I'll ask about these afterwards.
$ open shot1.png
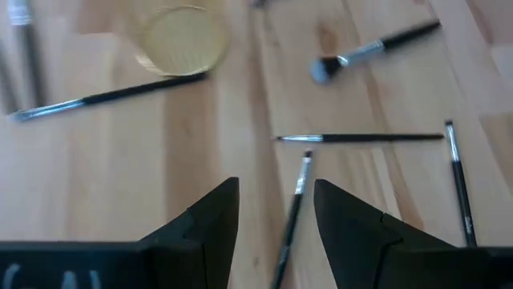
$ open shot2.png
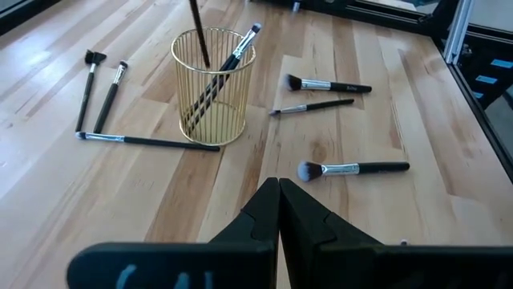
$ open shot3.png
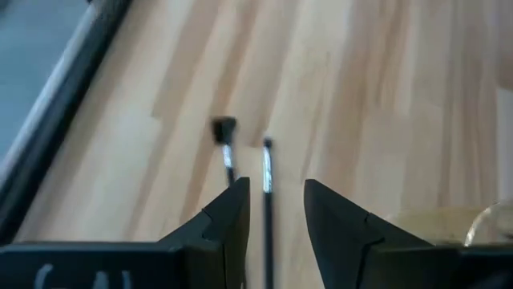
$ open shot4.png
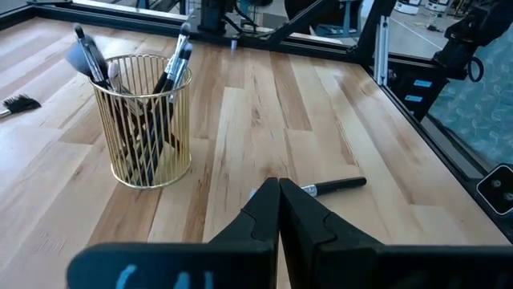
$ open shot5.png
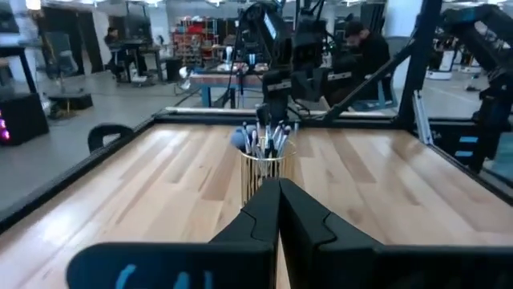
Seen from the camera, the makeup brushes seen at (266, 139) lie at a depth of 0.333 m.
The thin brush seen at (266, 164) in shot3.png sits 0.226 m from the camera.
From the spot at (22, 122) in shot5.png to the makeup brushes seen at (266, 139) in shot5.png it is 3.505 m.
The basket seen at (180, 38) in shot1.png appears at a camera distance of 0.229 m.
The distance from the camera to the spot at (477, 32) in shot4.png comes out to 0.574 m.
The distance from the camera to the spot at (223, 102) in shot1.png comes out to 0.215 m.
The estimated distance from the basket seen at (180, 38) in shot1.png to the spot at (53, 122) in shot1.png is 0.123 m.
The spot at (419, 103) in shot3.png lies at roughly 0.246 m from the camera.
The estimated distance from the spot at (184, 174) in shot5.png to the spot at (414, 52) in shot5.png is 0.622 m.
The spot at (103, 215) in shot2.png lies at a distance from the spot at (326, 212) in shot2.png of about 0.225 m.
